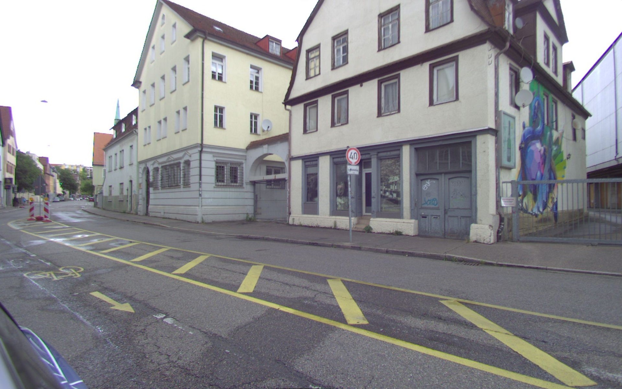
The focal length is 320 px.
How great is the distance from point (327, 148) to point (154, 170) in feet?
51.1

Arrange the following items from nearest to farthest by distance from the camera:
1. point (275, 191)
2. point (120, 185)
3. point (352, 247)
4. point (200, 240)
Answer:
point (352, 247) → point (200, 240) → point (275, 191) → point (120, 185)

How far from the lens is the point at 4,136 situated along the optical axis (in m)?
44.9

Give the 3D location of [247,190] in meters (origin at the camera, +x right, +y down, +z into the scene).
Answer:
(-3.84, -0.17, 20.98)

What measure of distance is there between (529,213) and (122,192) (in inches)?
1297

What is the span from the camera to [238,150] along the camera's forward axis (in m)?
20.6

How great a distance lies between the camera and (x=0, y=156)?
42.7m

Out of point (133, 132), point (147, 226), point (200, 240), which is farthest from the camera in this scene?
point (133, 132)

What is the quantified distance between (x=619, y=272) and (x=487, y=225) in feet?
12.4

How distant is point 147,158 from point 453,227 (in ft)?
75.3

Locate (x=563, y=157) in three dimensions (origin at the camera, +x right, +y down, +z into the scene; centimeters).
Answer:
(1322, -178, 1661)

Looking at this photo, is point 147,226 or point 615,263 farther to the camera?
point 147,226

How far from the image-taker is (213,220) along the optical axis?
19.4m

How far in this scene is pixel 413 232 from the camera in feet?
40.1

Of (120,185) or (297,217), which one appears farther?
(120,185)

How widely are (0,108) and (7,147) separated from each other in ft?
22.9

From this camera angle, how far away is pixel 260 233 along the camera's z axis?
1428cm

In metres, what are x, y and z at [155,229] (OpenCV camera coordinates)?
(-7.75, 1.83, 16.63)

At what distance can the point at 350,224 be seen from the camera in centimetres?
1443

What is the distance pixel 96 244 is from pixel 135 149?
65.8 ft

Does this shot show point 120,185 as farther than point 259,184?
Yes

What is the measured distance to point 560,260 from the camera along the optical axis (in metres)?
7.83

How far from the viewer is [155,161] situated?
2429cm
